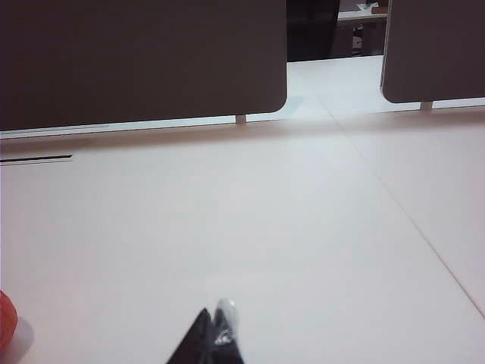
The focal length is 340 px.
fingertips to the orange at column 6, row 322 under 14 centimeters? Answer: no
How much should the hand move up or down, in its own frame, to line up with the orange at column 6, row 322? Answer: 14.8 centimeters down
